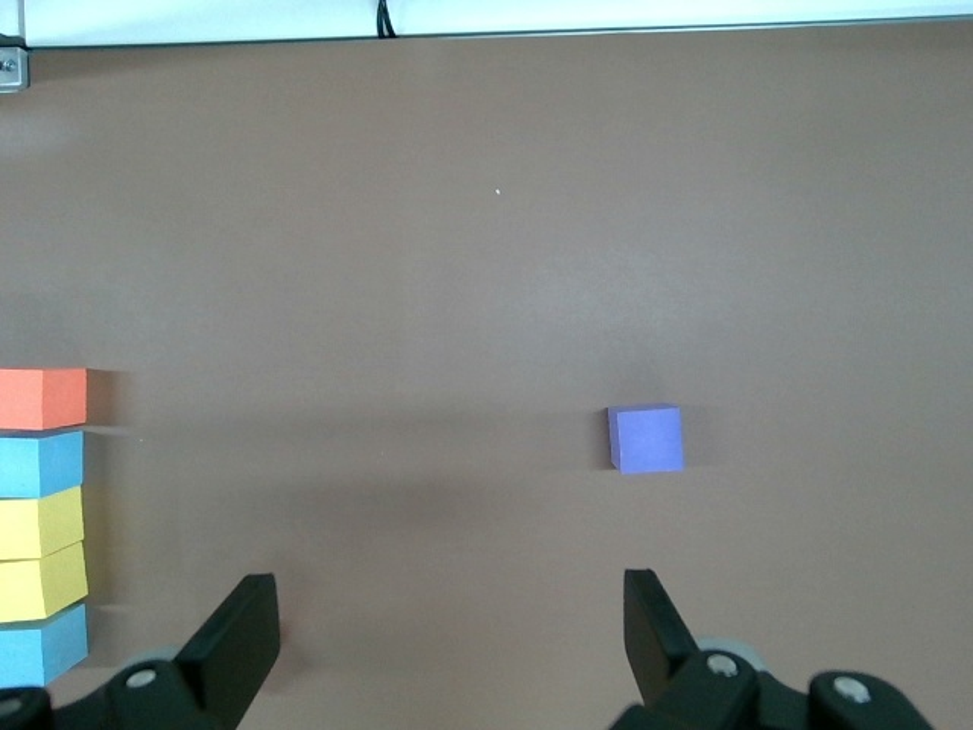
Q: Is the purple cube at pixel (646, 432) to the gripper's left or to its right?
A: Right for the purple cube at pixel (646, 432).
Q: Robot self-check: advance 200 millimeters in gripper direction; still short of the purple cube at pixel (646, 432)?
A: yes
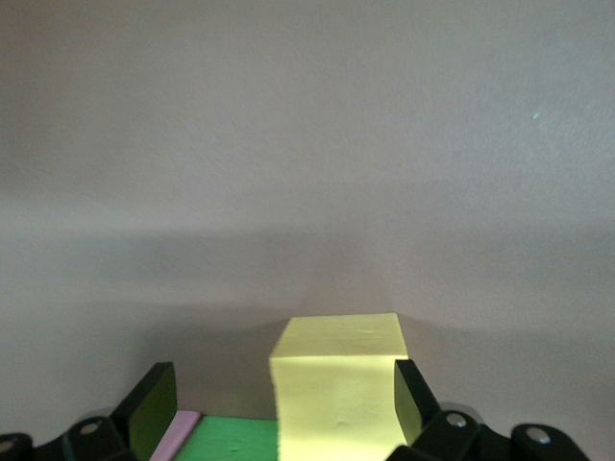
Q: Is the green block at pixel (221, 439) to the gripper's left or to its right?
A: Left for the green block at pixel (221, 439).
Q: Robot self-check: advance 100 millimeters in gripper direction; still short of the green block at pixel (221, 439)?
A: no
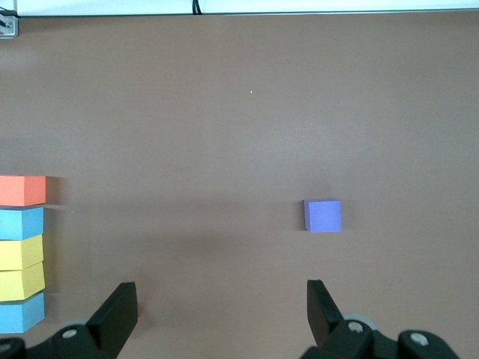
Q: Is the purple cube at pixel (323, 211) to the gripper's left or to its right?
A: Right for the purple cube at pixel (323, 211).
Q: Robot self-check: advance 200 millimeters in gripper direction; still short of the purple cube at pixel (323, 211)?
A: yes
